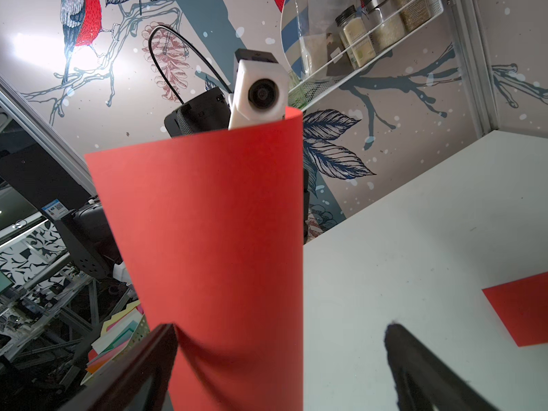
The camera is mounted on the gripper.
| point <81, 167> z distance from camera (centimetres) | 66.5 |
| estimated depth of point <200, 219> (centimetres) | 7.4 |
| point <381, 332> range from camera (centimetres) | 39.3 |
